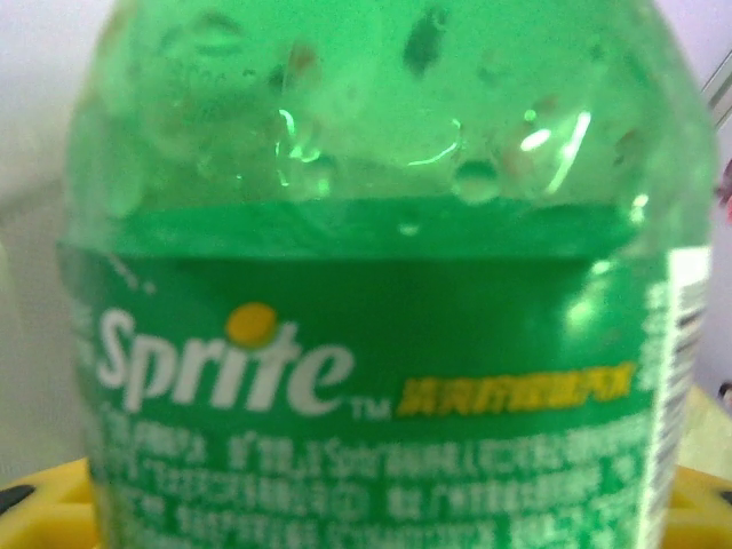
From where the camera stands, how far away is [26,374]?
19.8 cm

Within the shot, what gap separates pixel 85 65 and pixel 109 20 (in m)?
0.023

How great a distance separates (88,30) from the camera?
0.196 metres

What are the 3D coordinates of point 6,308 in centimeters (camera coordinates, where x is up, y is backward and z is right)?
(-1.4, -17.8, -14.4)

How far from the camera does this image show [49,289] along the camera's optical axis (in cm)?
20.0

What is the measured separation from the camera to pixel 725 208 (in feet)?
1.761

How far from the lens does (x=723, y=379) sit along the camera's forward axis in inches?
23.19

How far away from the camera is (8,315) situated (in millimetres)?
181

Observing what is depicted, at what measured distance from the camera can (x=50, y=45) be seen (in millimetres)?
193

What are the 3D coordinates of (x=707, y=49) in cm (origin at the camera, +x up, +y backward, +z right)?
(22.7, -45.1, 34.5)

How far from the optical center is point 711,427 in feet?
1.691

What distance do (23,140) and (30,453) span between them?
13.9 cm

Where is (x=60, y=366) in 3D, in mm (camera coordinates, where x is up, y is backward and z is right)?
(-46, -220, -151)

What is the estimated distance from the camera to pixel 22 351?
0.632ft
